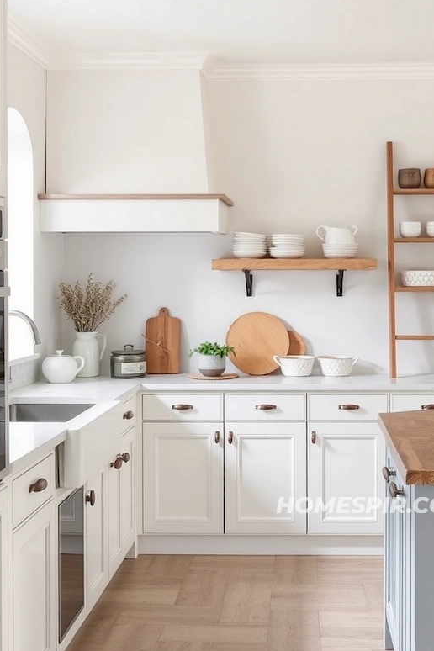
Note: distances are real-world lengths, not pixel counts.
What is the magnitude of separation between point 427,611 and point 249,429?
2172 mm

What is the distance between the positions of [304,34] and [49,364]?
6.77ft

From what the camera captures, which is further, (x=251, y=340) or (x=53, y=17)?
(x=251, y=340)

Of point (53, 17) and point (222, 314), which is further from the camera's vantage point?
point (222, 314)

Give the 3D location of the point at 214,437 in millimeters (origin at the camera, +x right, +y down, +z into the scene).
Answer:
(-11, 576, 4349)

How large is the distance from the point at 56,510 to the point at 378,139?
2.83 meters

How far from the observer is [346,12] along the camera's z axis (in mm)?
3711

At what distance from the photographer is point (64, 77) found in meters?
4.50

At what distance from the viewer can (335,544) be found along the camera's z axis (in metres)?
4.44

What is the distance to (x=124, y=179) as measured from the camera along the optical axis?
14.5 feet

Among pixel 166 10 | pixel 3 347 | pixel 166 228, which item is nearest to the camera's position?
pixel 3 347

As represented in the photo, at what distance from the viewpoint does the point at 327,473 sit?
14.3 ft

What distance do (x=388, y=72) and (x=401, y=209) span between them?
29.7 inches

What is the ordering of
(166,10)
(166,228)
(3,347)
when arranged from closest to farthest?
(3,347), (166,10), (166,228)

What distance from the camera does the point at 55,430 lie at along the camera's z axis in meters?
2.99

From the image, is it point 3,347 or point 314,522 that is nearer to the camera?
point 3,347

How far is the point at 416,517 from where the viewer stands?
221cm

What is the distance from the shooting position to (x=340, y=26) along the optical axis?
12.9ft

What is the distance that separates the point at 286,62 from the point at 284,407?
188 centimetres

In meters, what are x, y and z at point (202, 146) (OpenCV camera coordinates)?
(-0.08, -0.94, 4.42)

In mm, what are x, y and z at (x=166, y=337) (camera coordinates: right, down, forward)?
(-283, 69, 4786)

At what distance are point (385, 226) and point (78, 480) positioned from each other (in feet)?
8.26

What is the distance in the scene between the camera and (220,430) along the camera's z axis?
4352 mm
